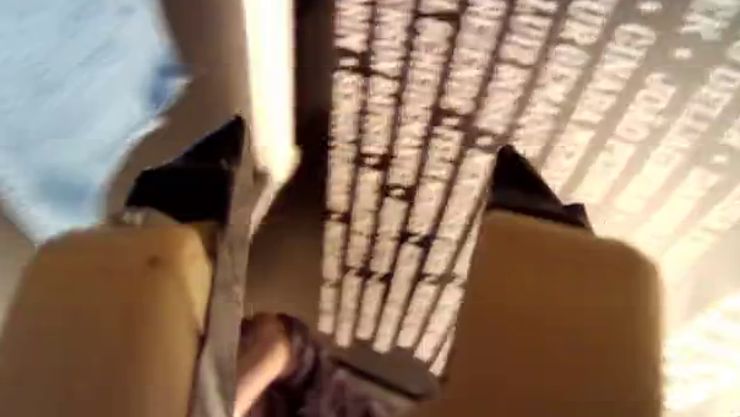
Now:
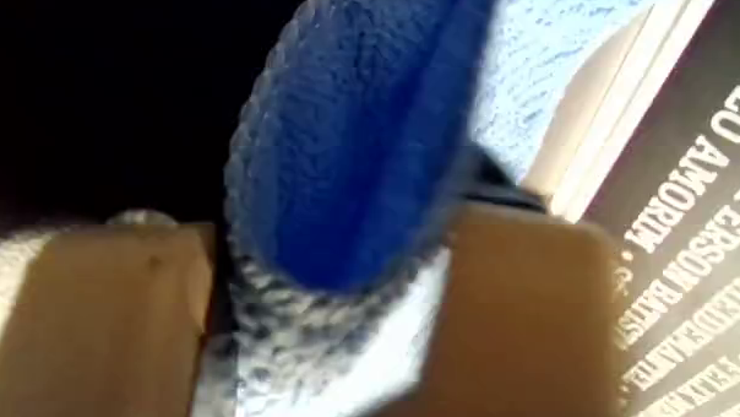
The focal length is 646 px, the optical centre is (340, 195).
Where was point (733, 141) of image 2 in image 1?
out of view
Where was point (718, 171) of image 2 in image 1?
out of view
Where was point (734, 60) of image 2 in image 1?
out of view
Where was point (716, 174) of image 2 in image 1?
out of view
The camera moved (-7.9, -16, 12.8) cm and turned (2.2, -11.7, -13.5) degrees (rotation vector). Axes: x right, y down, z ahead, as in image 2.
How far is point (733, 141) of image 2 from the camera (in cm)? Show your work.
In image 1: out of view, so can't triangulate
Depth ≈ 45.7 cm
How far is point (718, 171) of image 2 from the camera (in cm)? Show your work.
In image 1: out of view, so can't triangulate
Depth ≈ 48.1 cm
